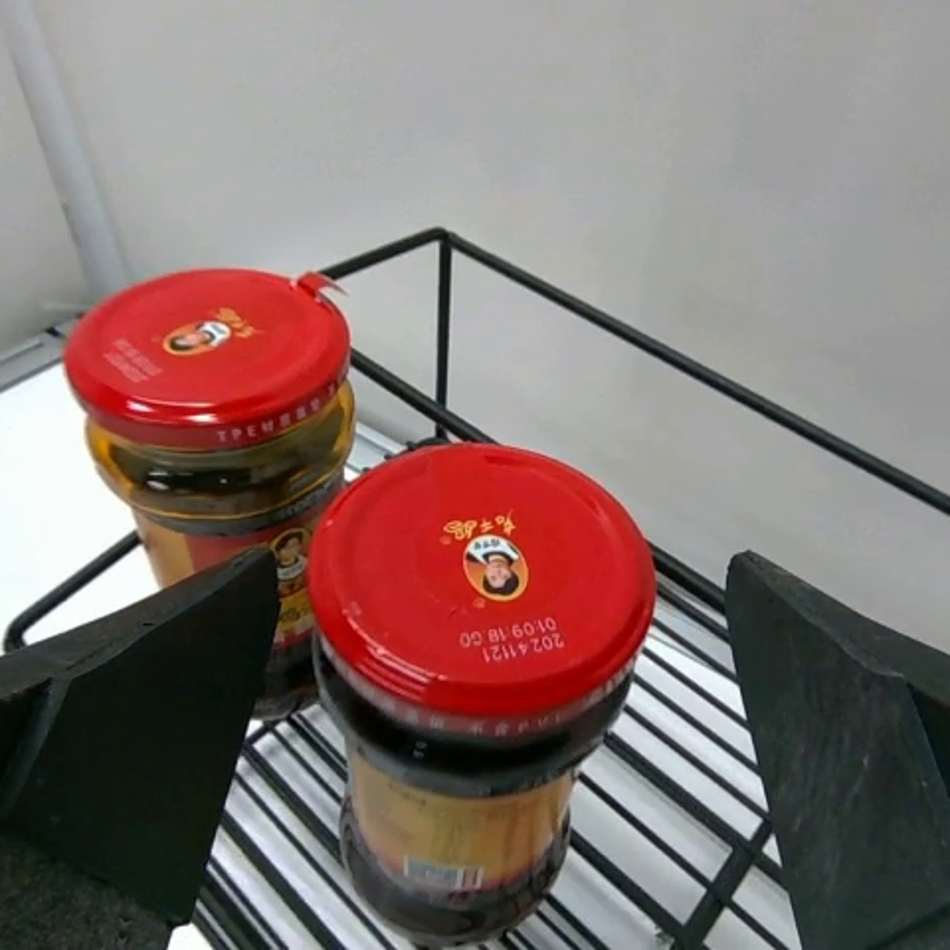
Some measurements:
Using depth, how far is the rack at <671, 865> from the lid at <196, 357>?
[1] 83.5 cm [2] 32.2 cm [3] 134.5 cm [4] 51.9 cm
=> 2
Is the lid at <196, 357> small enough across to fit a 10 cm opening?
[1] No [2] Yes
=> 2
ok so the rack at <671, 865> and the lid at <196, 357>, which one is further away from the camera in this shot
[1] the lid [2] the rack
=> 2
